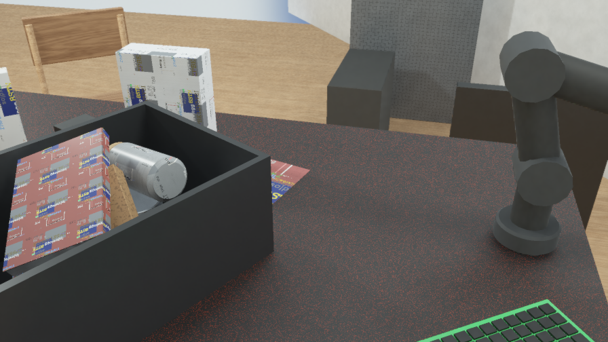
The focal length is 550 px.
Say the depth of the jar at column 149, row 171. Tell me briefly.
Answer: Looks like 73.8 cm.
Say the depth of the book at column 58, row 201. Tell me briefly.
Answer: Looks like 70.5 cm.
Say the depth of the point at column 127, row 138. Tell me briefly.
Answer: Looks like 92.8 cm.
